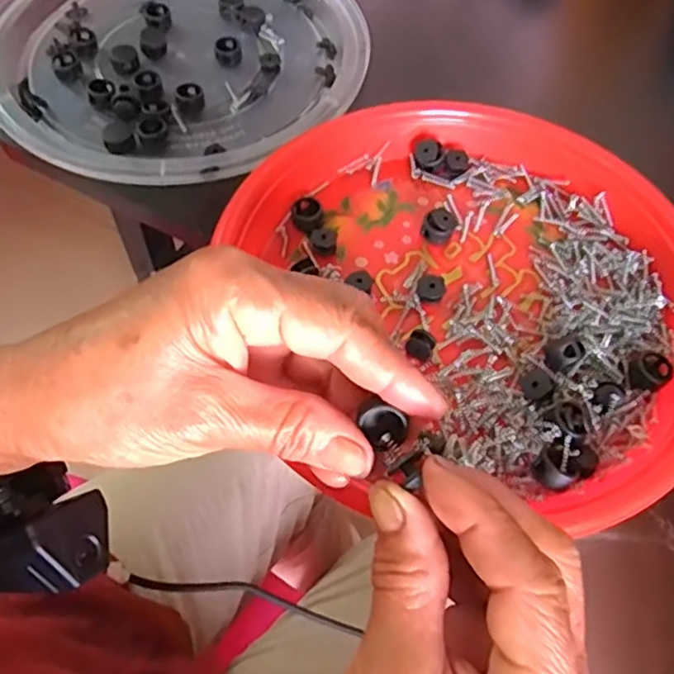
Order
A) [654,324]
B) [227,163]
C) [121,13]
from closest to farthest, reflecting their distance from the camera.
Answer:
[654,324], [227,163], [121,13]

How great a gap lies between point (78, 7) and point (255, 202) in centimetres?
23.1

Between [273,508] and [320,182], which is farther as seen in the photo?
[273,508]

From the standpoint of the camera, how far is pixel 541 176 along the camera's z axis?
0.363m

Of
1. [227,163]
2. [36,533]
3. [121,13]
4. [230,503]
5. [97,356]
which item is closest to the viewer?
[97,356]

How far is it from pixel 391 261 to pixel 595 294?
10.5cm

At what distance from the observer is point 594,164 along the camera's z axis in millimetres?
350

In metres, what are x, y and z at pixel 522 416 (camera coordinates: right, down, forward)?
(0.081, 0.035, 0.277)

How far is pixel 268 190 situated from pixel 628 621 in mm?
1004

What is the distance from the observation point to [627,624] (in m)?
1.010

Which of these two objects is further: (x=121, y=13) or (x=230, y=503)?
(x=230, y=503)

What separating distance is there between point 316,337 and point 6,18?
365mm

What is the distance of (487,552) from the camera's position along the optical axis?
169mm

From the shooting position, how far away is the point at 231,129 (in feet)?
1.242

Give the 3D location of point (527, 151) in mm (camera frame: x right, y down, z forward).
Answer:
(110, -107, 366)

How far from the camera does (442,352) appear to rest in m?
0.304

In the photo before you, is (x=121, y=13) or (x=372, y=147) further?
(x=121, y=13)

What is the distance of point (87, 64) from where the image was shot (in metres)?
0.397

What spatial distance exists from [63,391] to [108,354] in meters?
0.017

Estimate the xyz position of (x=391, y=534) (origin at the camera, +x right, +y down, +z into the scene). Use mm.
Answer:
(16, 60, 191)

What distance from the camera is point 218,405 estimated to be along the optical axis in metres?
0.185

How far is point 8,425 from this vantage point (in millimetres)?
190

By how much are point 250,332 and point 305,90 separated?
10.14 inches
